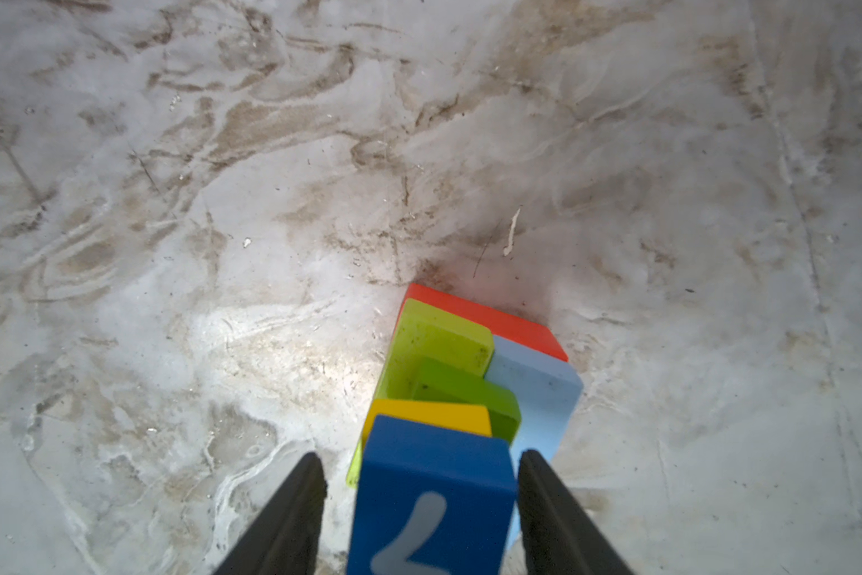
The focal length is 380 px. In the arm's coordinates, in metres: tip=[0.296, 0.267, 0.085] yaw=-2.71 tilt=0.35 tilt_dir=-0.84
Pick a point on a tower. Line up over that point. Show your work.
Tower: at (473, 366)
Spot straight below the gripper: (417, 472)
Gap right in the image: about 0.016 m
Gap up in the image: about 0.017 m
Image right, in the arm's axes = (cos(yaw), sin(yaw)) = (cos(-2.71), sin(-2.71)) = (-0.908, -0.418)
Image up, in the arm's axes = (-sin(yaw), cos(yaw)) = (0.418, -0.908)
Move = gap right * image right + gap up * image up = 0.016 * (-0.908, -0.418) + 0.017 * (0.418, -0.908) = (-0.007, -0.022) m
Goal = tip + move = (0.296, 0.267) + (-0.007, -0.022) = (0.289, 0.245) m
Distance to move = sqrt((-0.007)^2 + (-0.022)^2) = 0.023 m
Lined up to begin with (within 0.02 m)? 0.023 >= 0.02, so no
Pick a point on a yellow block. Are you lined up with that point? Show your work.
Yellow block: at (427, 416)
Spot straight below the gripper: (417, 472)
Gap right in the image: about 0.003 m
Gap up in the image: about 0.015 m
Image right, in the arm's axes = (cos(yaw), sin(yaw)) = (cos(-2.71), sin(-2.71)) = (-0.908, -0.418)
Image up, in the arm's axes = (-sin(yaw), cos(yaw)) = (0.418, -0.908)
Move = gap right * image right + gap up * image up = 0.003 * (-0.908, -0.418) + 0.015 * (0.418, -0.908) = (0.004, -0.015) m
Goal = tip + move = (0.296, 0.267) + (0.004, -0.015) = (0.300, 0.252) m
Distance to move = sqrt(0.004^2 + (-0.015)^2) = 0.016 m
Lined up (within 0.02 m)? 0.016 < 0.02, so yes
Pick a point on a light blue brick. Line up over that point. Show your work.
Light blue brick: at (537, 390)
Spot straight below the gripper: (417, 472)
Gap right in the image: about 0.035 m
Gap up in the image: about 0.011 m
Image right, in the arm's axes = (cos(yaw), sin(yaw)) = (cos(-2.71), sin(-2.71)) = (-0.908, -0.418)
Image up, in the arm's axes = (-sin(yaw), cos(yaw)) = (0.418, -0.908)
Move = gap right * image right + gap up * image up = 0.035 * (-0.908, -0.418) + 0.011 * (0.418, -0.908) = (-0.027, -0.025) m
Goal = tip + move = (0.296, 0.267) + (-0.027, -0.025) = (0.269, 0.242) m
Distance to move = sqrt((-0.027)^2 + (-0.025)^2) = 0.037 m
Lined up to begin with (within 0.02 m)? 0.037 >= 0.02, so no
